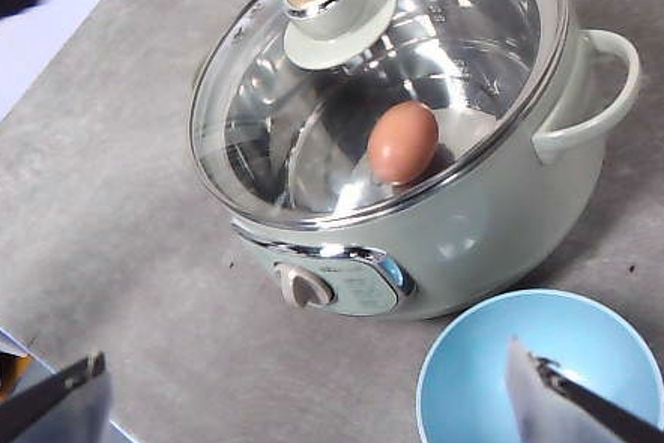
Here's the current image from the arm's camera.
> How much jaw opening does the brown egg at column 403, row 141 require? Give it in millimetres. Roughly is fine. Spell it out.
Forty-three millimetres
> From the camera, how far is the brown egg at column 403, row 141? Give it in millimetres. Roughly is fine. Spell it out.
Four hundred seventeen millimetres
